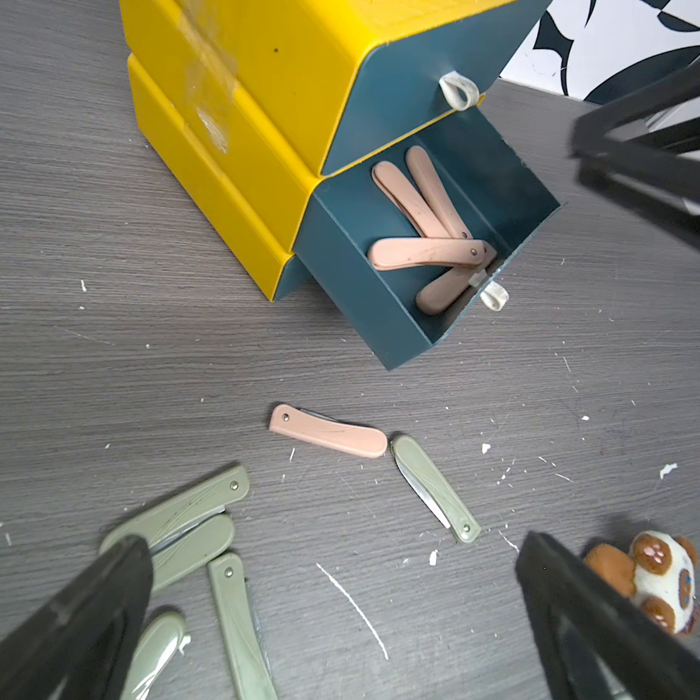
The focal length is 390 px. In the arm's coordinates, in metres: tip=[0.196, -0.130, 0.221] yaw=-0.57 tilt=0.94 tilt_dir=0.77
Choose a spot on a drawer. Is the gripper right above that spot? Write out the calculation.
Drawer: at (502, 200)
Going straight down, the gripper lands at: (236, 541)
Gap right in the picture: about 0.186 m
Gap up in the picture: about 0.245 m
Picture right, in the arm's axes = (cos(yaw), sin(yaw)) = (cos(-0.57), sin(-0.57)) = (0.842, -0.540)
Picture up, in the arm's axes = (-sin(yaw), cos(yaw)) = (0.540, 0.842)
Move = gap right * picture right + gap up * picture up = 0.186 * (0.842, -0.540) + 0.245 * (0.540, 0.842) = (0.289, 0.106) m
Goal = tip + move = (0.196, -0.130) + (0.289, 0.106) = (0.485, -0.024) m
Distance to move = sqrt(0.289^2 + 0.106^2) = 0.308 m
Lined up (within 0.02 m)? 0.308 >= 0.02, so no
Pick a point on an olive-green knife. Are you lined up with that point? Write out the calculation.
Olive-green knife: at (420, 472)
Going straight down, the gripper lands at: (236, 541)
Gap right in the picture: about 0.148 m
Gap up in the picture: about 0.049 m
Picture right, in the arm's axes = (cos(yaw), sin(yaw)) = (cos(-0.57), sin(-0.57)) = (0.842, -0.540)
Picture up, in the arm's axes = (-sin(yaw), cos(yaw)) = (0.540, 0.842)
Move = gap right * picture right + gap up * picture up = 0.148 * (0.842, -0.540) + 0.049 * (0.540, 0.842) = (0.151, -0.039) m
Goal = tip + move = (0.196, -0.130) + (0.151, -0.039) = (0.347, -0.169) m
Distance to move = sqrt(0.151^2 + (-0.039)^2) = 0.156 m
Lined up (within 0.02 m)? 0.156 >= 0.02, so no
